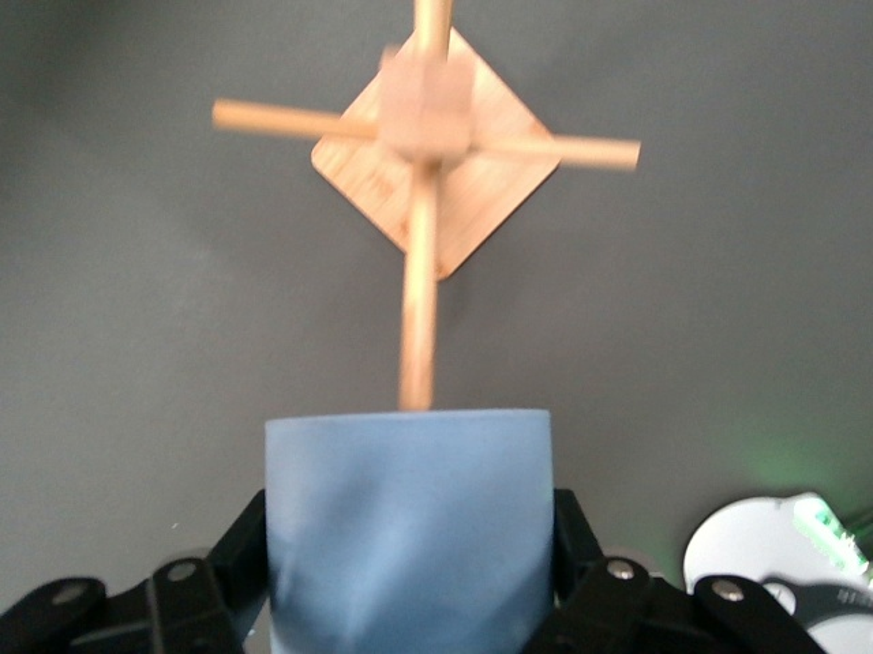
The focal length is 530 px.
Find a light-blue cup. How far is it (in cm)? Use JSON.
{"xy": [411, 518], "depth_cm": 10.9}
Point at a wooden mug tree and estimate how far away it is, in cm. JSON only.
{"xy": [413, 142], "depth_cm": 15.1}
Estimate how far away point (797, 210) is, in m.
0.479
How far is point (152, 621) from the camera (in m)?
0.095
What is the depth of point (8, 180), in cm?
46.8
